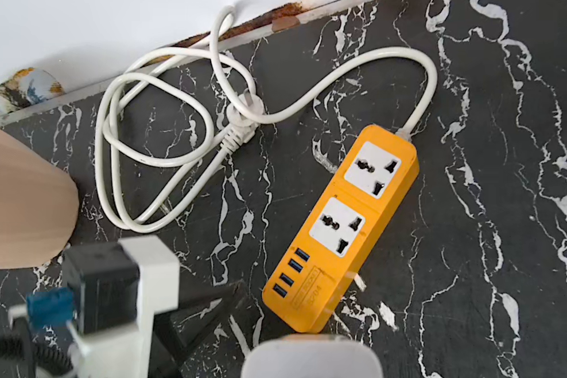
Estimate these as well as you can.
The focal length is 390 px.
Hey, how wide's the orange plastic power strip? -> About 5 centimeters.
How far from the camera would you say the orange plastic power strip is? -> About 30 centimeters.
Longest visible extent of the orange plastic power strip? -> About 16 centimeters.
